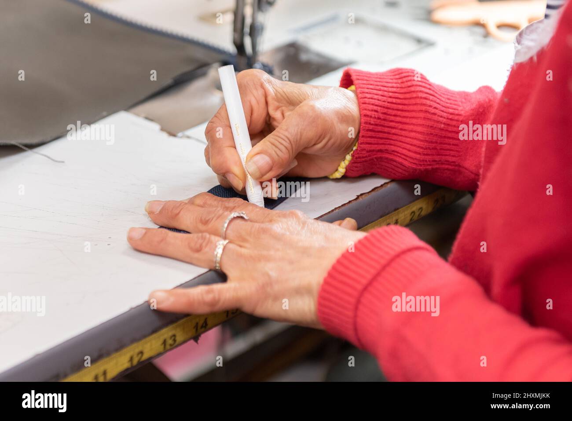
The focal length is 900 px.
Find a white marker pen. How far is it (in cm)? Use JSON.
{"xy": [239, 128], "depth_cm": 66.2}
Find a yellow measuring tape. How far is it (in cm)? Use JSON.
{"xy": [214, 320], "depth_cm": 61.2}
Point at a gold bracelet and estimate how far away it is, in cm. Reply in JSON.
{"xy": [347, 158], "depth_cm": 69.9}
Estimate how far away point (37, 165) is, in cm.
70.7
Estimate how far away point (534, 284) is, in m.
0.56
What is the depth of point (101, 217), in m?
0.65
